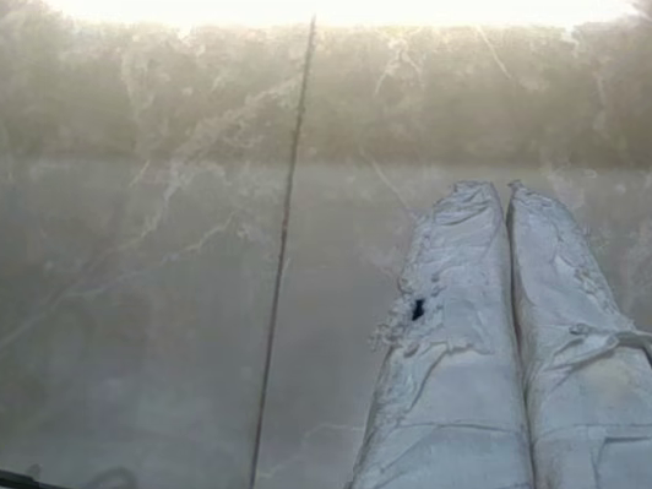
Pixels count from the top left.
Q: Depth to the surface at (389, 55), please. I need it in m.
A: Approx. 0.793 metres
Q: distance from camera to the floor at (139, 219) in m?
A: Approx. 0.749 metres
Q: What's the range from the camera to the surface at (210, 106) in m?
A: Approx. 0.793 metres
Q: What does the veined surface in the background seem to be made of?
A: Marble or marble-look tile
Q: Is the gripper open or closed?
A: The gripper looks closed, or nearly so, with its two fingers side by side.
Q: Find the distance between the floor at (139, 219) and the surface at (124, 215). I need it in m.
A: Approx. 0.015 metres
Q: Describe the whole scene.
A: Two white, wrinkled, wrapped gripper fingers reach in from the lower right over a grey-beige surface with pale veins. A thin dark seam runs down the surface to the left of the fingers, and a bright glow fills the top edge. A bit of something dark shows in the bottom left corner.
